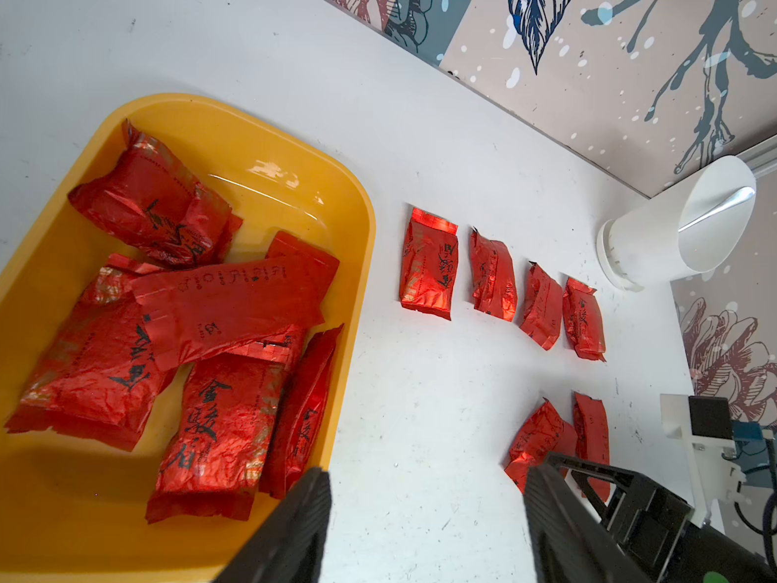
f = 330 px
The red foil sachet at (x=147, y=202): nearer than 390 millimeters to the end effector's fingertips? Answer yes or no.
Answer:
yes
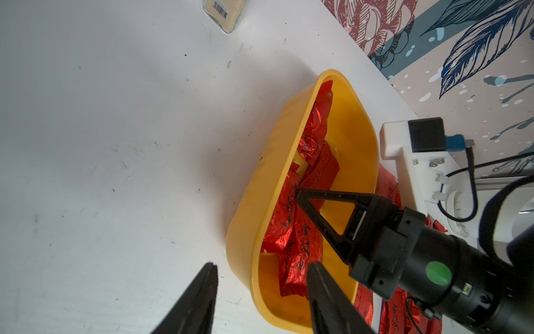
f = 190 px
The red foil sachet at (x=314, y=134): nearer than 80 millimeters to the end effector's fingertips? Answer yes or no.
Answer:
no
